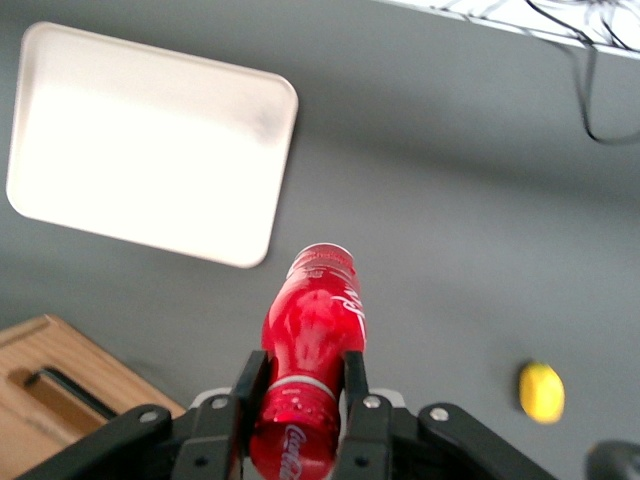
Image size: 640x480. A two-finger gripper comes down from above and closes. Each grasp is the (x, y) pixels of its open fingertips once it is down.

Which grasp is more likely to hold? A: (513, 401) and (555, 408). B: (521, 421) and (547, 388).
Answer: A

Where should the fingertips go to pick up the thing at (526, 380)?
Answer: [[509, 394], [568, 386]]

